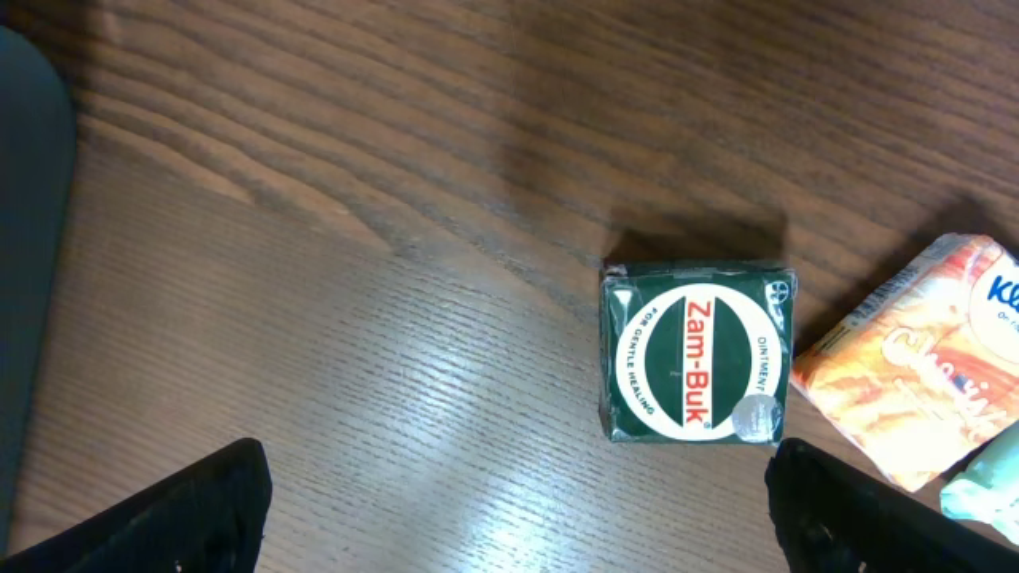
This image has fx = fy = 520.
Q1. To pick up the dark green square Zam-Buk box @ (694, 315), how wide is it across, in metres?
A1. About 0.062 metres.

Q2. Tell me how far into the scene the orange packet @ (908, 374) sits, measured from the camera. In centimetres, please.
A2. 16.6 centimetres or so.

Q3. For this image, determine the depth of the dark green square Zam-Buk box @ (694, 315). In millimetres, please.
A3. Depth: 172 millimetres.

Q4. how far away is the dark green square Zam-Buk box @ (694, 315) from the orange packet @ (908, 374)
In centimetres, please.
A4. About 7.1 centimetres apart.

